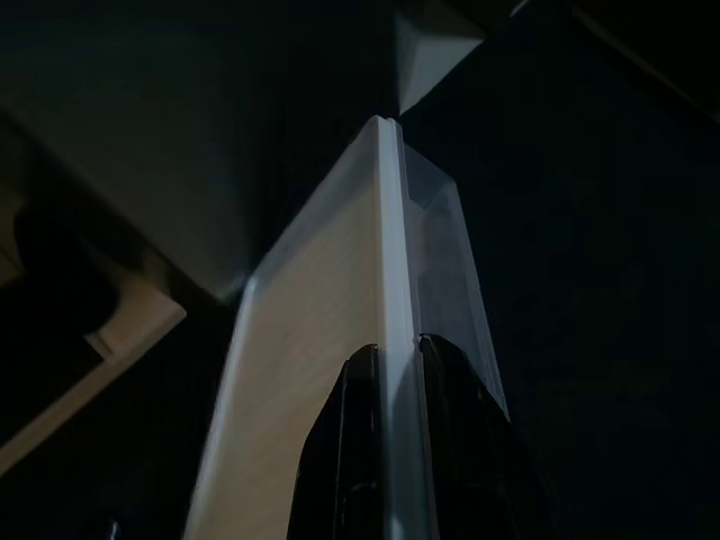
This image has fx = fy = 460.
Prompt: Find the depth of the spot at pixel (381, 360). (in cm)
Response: 10.3 cm.

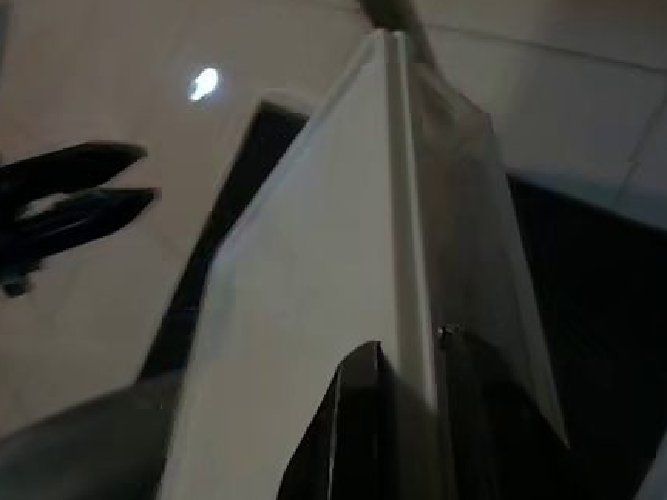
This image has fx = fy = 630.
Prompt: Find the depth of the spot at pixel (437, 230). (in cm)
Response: 13.8 cm.

